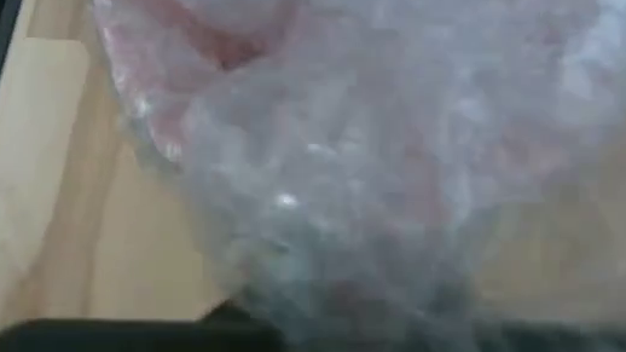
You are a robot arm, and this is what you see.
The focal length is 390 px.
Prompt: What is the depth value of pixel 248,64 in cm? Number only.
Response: 15.7

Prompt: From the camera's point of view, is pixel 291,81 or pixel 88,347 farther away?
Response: pixel 291,81

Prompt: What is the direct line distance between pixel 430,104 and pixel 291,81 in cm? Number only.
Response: 5.5

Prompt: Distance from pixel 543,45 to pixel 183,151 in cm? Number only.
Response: 14.9

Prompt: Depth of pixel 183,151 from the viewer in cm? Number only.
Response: 14.9

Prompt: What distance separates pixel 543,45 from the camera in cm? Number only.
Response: 16.0

